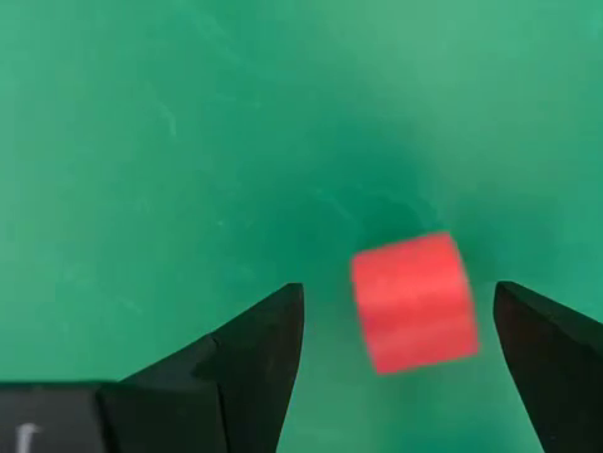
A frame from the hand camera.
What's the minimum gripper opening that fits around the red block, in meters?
0.024 m
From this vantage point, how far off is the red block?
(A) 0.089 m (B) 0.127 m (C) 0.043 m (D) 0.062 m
(A) 0.089 m
